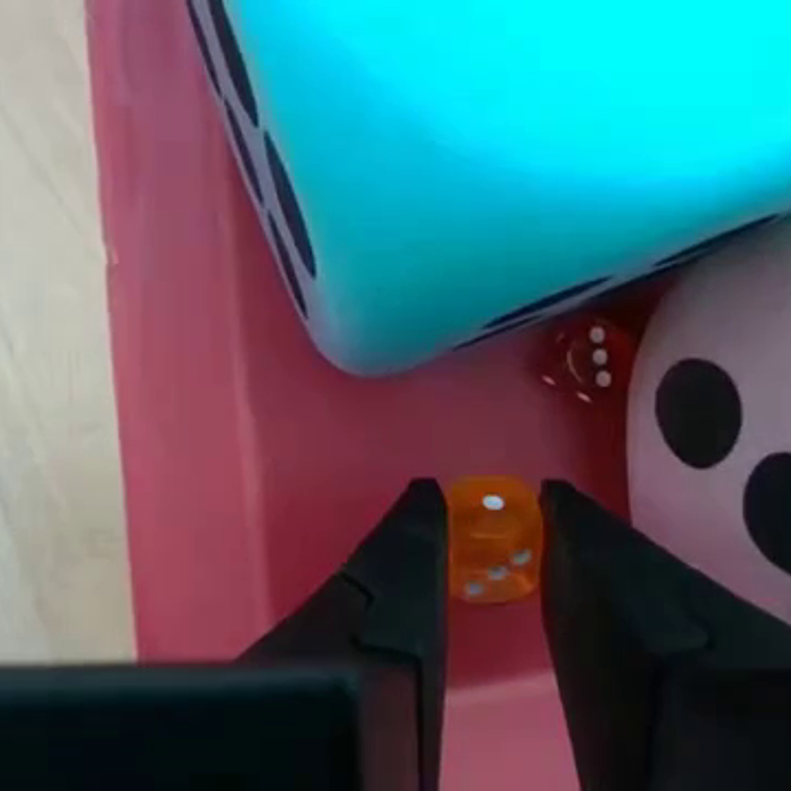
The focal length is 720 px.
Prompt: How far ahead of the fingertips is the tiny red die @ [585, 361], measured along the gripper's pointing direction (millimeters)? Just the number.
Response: 43

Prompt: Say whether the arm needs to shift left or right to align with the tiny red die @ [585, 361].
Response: right

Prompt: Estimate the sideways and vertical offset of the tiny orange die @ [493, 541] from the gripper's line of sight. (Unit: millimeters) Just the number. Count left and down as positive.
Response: (2, 2)

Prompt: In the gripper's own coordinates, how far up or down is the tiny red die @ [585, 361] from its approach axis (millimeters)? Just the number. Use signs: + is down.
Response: -10

